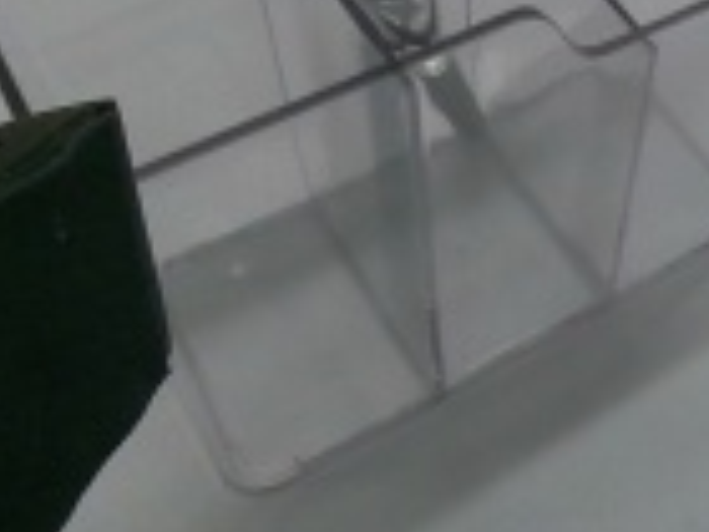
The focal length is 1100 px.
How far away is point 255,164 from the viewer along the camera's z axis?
0.140m

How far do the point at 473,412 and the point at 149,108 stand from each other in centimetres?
8.4

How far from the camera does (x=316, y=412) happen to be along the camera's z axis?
0.207m

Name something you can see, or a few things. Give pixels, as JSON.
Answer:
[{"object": "clear plastic organizer", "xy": [402, 149]}]

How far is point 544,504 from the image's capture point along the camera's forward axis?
0.694 feet

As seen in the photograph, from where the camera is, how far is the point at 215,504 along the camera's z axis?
0.724 ft

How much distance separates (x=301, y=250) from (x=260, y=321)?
0.61 inches

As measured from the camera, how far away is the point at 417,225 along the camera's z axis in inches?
6.64

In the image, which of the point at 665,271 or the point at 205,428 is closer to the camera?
the point at 205,428

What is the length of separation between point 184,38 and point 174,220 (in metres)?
0.070

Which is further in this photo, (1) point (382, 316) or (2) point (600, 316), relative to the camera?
(2) point (600, 316)

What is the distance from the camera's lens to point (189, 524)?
219 mm

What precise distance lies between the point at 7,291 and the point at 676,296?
17.9 centimetres

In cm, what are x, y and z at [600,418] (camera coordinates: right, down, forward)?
(5.0, 3.1, 22.0)

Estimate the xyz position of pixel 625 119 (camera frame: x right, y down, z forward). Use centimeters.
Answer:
(4.4, -2.4, 17.4)

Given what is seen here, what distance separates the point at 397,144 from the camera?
15.0 centimetres

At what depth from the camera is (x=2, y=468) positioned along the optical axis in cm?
7.8
